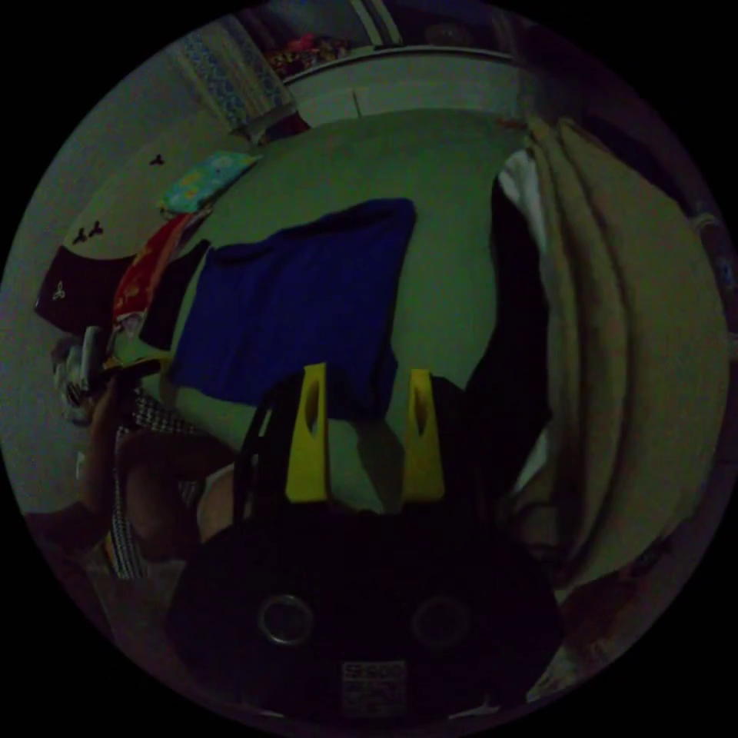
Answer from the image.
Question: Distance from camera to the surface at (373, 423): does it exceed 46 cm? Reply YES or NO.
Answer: NO.

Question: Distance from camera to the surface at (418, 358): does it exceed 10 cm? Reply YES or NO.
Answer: YES.

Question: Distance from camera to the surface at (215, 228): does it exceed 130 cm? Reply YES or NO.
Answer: NO.

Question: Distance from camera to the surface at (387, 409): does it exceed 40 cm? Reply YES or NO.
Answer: NO.

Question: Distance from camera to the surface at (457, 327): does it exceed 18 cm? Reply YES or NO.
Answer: YES.

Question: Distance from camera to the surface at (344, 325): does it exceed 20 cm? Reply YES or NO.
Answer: YES.

